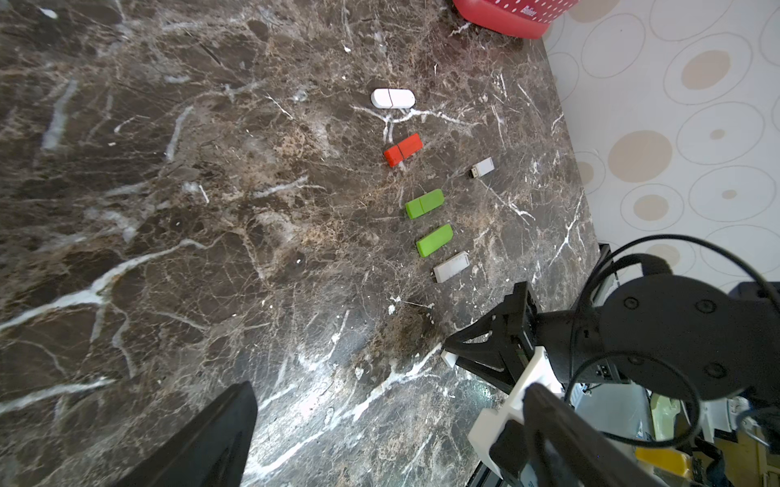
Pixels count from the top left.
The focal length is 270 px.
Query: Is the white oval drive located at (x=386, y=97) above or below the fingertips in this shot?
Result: above
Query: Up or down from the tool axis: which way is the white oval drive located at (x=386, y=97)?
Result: up
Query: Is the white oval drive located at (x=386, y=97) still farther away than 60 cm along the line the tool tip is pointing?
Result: no
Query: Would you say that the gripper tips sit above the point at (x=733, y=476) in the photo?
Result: yes
